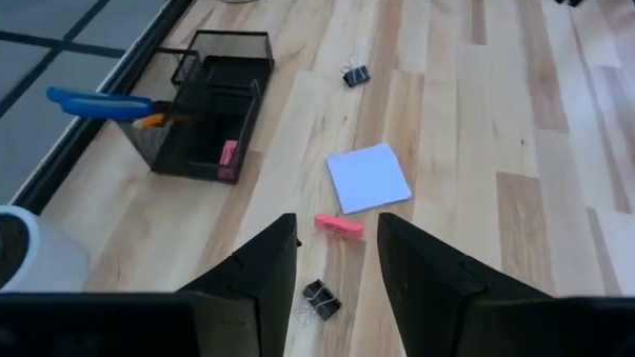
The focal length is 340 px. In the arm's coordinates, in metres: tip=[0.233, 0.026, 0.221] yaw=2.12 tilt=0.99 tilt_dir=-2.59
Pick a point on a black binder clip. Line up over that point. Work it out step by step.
Black binder clip: pixel (321, 304)
Where the gripper would land: (323, 350)
Error right in the picture ~ -0.001 m
Error up in the picture ~ 0.035 m
Picture right, in the arm's axes = (cos(yaw), sin(yaw)) = (cos(2.12), sin(2.12)) = (-0.522, 0.853)
Picture up, in the arm's axes = (-sin(yaw), cos(yaw)) = (-0.853, -0.522)
Move = error right * picture right + error up * picture up = -0.001 * (-0.522, 0.853) + 0.035 * (-0.853, -0.522) = (-0.029, -0.019) m
Target = tip + move = (0.233, 0.026) + (-0.029, -0.019) = (0.204, 0.007) m
Length of the move = sqrt((-0.029)**2 + (-0.019)**2) = 0.035 m
Lined up already (within 0.02 m)? 0.035 >= 0.02, so no
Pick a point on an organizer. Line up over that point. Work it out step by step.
Organizer: pixel (172, 147)
Where the gripper would land: (323, 350)
Error right in the picture ~ -0.163 m
Error up in the picture ~ 0.196 m
Picture right, in the arm's axes = (cos(yaw), sin(yaw)) = (cos(2.12), sin(2.12)) = (-0.522, 0.853)
Picture up, in the arm's axes = (-sin(yaw), cos(yaw)) = (-0.853, -0.522)
Move = error right * picture right + error up * picture up = -0.163 * (-0.522, 0.853) + 0.196 * (-0.853, -0.522) = (-0.082, -0.241) m
Target = tip + move = (0.233, 0.026) + (-0.082, -0.241) = (0.151, -0.215) m
Length of the move = sqrt((-0.082)**2 + (-0.241)**2) = 0.255 m
Lined up already (within 0.02 m)? 0.255 >= 0.02, so no
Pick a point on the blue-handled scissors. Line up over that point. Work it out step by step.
Blue-handled scissors: pixel (90, 104)
Where the gripper would land: (323, 350)
Error right in the picture ~ -0.182 m
Error up in the picture ~ 0.150 m
Picture right, in the arm's axes = (cos(yaw), sin(yaw)) = (cos(2.12), sin(2.12)) = (-0.522, 0.853)
Picture up, in the arm's axes = (-sin(yaw), cos(yaw)) = (-0.853, -0.522)
Move = error right * picture right + error up * picture up = -0.182 * (-0.522, 0.853) + 0.150 * (-0.853, -0.522) = (-0.033, -0.234) m
Target = tip + move = (0.233, 0.026) + (-0.033, -0.234) = (0.200, -0.208) m
Length of the move = sqrt((-0.033)**2 + (-0.234)**2) = 0.236 m
Lined up already (within 0.02 m)? 0.236 >= 0.02, so no
